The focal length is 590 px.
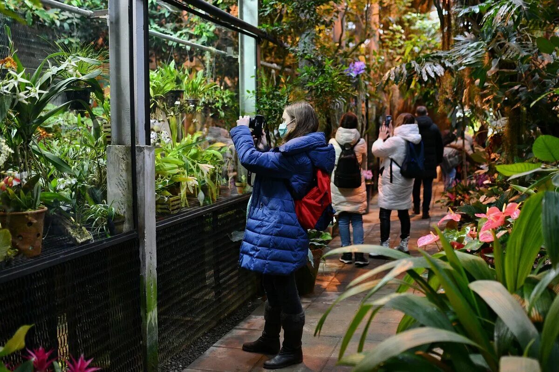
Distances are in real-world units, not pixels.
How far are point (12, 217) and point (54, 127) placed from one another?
0.59 meters

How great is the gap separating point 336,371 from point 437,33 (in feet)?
38.4

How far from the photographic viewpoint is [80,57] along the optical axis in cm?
316

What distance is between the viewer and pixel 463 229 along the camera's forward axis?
4.00 metres

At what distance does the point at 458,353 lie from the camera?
1.88m

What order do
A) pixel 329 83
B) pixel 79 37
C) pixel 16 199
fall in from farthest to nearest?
1. pixel 329 83
2. pixel 79 37
3. pixel 16 199

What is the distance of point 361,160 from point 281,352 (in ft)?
10.4

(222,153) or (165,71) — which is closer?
(165,71)

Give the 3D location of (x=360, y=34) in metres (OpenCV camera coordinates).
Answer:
(1.54, -2.90, 11.29)

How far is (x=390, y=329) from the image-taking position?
427cm

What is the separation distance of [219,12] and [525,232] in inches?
118

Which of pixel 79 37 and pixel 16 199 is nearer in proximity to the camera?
pixel 16 199

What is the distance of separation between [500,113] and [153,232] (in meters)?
4.07

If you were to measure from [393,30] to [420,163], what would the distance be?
7.19 metres

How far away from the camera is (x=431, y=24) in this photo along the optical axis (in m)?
15.8

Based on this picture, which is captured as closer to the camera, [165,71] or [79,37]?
[79,37]

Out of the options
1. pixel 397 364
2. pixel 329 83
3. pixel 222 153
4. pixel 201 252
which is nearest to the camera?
pixel 397 364

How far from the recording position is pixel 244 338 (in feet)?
13.6

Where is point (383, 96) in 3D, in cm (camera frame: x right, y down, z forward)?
(202, -174, 1148)

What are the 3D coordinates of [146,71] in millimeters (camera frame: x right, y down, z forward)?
(-784, -677, 3502)

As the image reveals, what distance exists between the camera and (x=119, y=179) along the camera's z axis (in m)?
3.33

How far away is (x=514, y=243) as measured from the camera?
2182 millimetres

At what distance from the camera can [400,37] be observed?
43.5 feet
